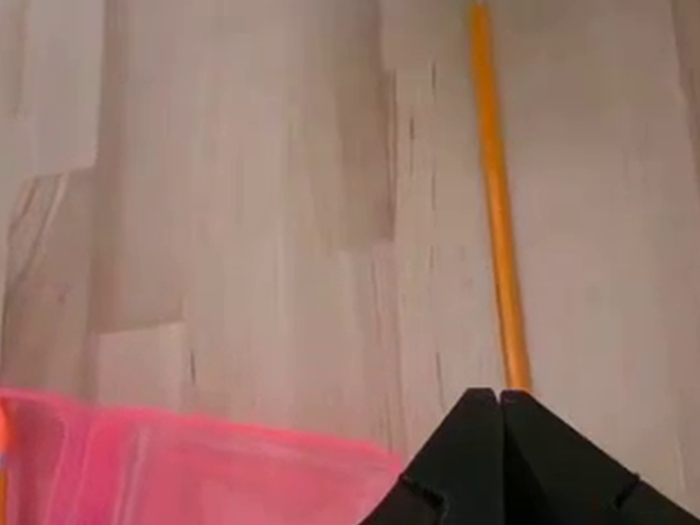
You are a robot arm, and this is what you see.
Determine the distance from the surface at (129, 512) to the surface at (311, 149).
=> The surface at (129, 512) and the surface at (311, 149) are 16.0 cm apart.
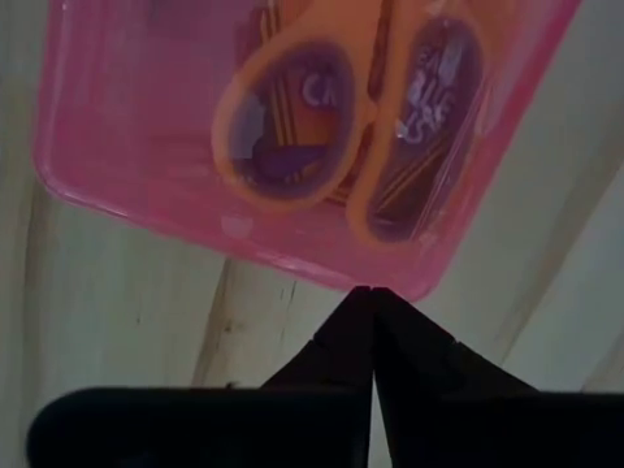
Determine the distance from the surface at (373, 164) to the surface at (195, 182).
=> The surface at (373, 164) and the surface at (195, 182) are 7.0 cm apart.
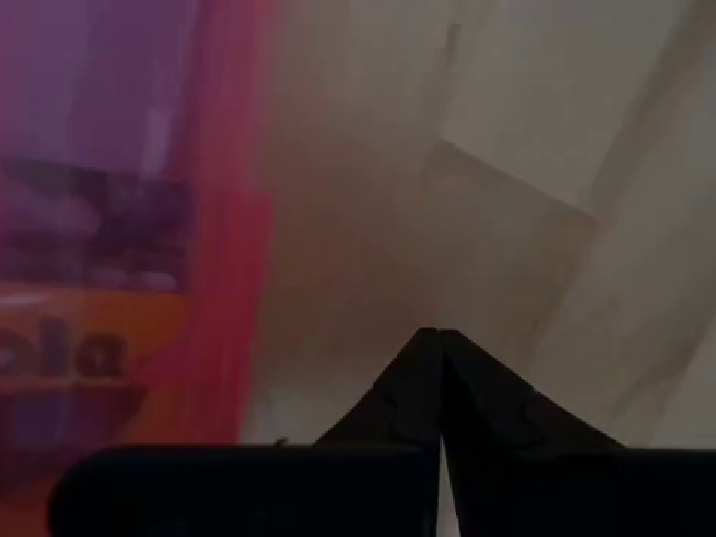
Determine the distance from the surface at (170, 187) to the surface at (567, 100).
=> The surface at (170, 187) and the surface at (567, 100) are 8.9 cm apart.
